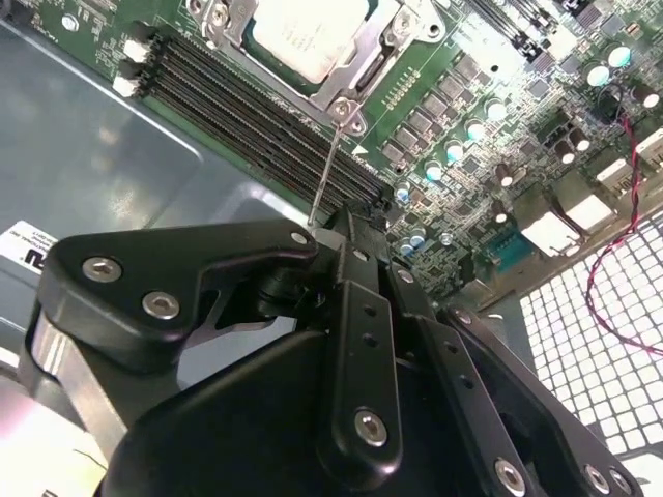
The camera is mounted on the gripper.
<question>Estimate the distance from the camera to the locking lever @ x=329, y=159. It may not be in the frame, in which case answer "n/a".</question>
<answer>Approx. 22 centimetres</answer>
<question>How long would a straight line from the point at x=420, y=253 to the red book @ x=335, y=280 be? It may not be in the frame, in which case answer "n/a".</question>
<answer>n/a</answer>
